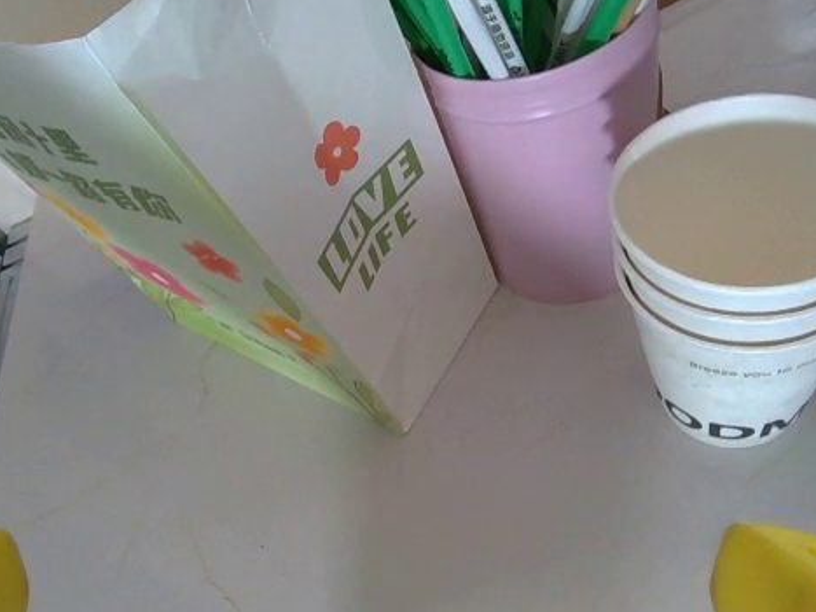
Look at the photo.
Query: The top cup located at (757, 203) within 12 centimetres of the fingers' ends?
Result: no
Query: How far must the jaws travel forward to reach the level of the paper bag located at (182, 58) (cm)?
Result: Roughly 14.5 centimetres.
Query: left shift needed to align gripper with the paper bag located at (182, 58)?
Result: yes
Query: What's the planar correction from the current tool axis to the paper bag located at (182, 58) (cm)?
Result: Left by 5.4 centimetres and up by 5.0 centimetres.
